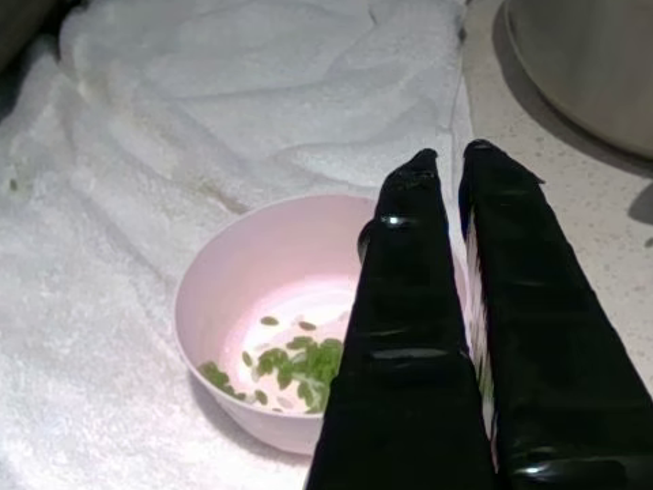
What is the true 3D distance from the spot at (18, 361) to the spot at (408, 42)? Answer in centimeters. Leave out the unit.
29.9
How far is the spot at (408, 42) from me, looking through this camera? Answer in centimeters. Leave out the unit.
54.2
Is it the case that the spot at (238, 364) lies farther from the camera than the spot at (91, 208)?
no
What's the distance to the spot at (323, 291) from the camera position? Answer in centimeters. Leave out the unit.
39.7
